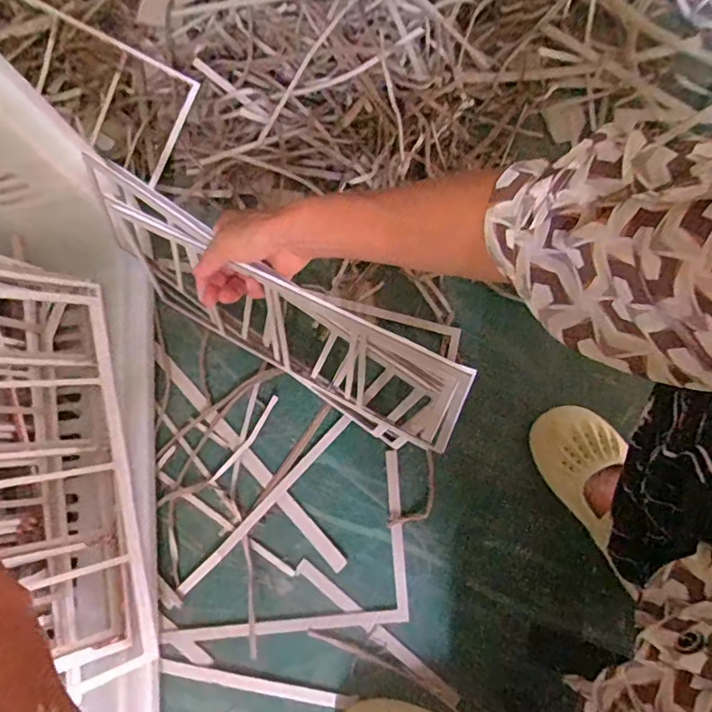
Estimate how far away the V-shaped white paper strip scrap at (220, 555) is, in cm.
58.2
